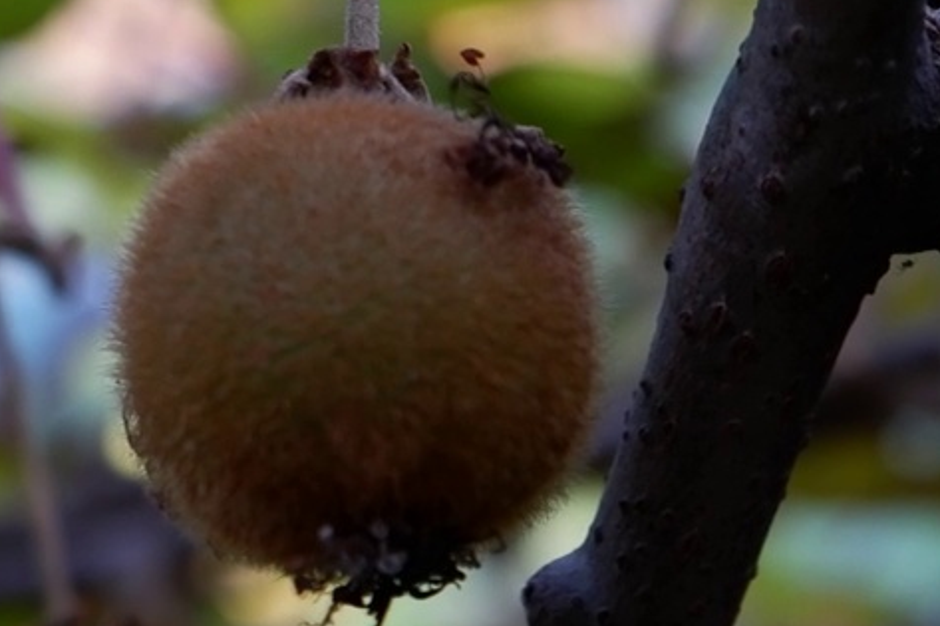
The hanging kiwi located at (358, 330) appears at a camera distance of 41.3 cm.
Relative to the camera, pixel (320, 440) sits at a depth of 41.5 cm.
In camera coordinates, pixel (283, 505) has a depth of 42.0 cm.
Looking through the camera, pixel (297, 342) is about 41.4 cm away.
